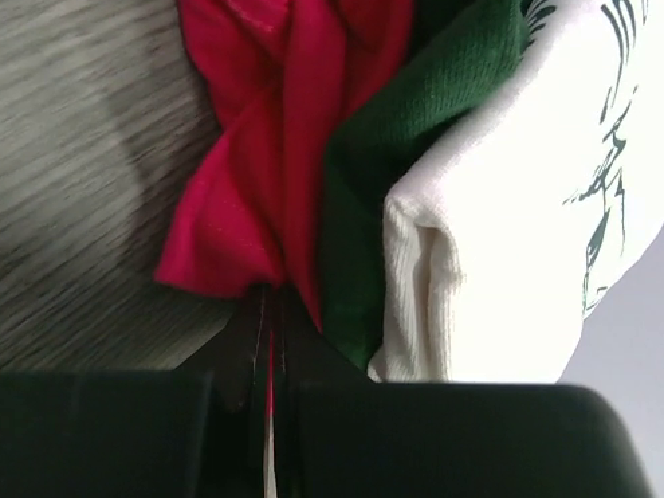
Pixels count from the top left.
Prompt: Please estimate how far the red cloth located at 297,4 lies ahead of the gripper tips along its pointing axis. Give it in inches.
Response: 0.3

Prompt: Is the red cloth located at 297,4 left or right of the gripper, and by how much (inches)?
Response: right: 0.2

